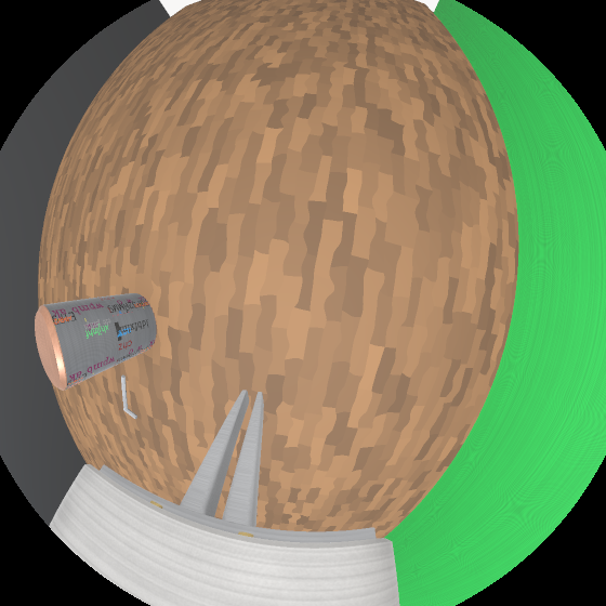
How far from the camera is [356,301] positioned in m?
0.173

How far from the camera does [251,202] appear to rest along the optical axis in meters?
0.168

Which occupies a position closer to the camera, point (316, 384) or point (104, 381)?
point (316, 384)

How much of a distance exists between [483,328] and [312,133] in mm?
266

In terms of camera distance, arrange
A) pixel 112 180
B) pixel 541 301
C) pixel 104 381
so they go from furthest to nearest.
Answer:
pixel 104 381 > pixel 112 180 > pixel 541 301

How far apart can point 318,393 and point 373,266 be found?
0.124 metres

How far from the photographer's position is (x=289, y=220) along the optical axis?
0.168 m

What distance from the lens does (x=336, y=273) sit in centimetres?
17.1

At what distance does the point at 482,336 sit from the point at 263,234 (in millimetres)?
247

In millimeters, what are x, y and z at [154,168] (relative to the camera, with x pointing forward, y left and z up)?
(167, 173, 157)

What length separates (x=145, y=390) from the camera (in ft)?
0.647

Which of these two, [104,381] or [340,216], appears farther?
[104,381]

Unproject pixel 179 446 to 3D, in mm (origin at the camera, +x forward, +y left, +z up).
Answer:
(205, 168, -195)

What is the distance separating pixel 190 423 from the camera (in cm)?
19.8

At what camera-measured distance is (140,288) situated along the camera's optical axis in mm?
182

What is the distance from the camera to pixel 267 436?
19.3 centimetres

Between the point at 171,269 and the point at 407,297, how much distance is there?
0.223 meters

